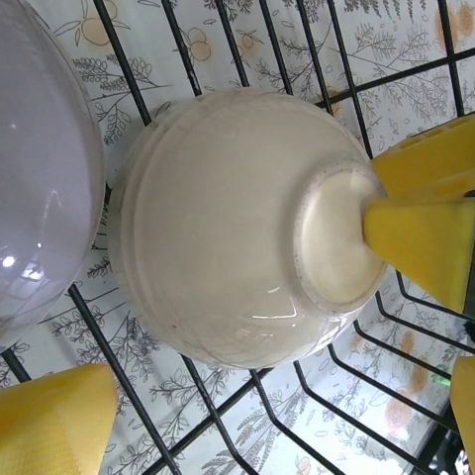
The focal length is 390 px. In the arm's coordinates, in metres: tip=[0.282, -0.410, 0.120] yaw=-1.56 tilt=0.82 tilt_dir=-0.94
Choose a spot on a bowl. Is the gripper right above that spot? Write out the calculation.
Bowl: pixel (244, 262)
Going straight down, the gripper lands at: (209, 348)
Gap right in the image: about 0.003 m
Gap up in the image: about 0.028 m
Image right, in the arm's axes = (cos(yaw), sin(yaw)) = (cos(-1.56), sin(-1.56)) = (0.011, -1.000)
Image up, in the arm's axes = (-sin(yaw), cos(yaw)) = (1.000, 0.011)
Move = gap right * image right + gap up * image up = 0.003 * (0.011, -1.000) + 0.028 * (1.000, 0.011) = (0.028, -0.003) m
Target = tip + move = (0.282, -0.410) + (0.028, -0.003) = (0.310, -0.413) m
Distance to move = sqrt(0.028^2 + (-0.003)^2) = 0.028 m
Lined up (within 0.02 m)? 0.028 >= 0.02, so no
